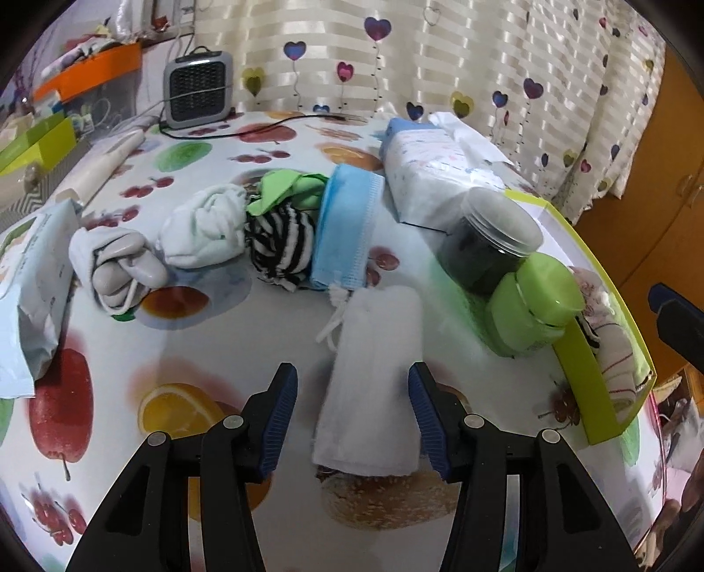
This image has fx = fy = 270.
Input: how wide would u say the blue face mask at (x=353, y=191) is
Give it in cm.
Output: 3.4 cm
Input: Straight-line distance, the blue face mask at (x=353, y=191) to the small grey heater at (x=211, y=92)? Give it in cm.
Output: 36.9 cm
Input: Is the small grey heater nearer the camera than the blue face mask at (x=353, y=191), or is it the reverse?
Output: the blue face mask
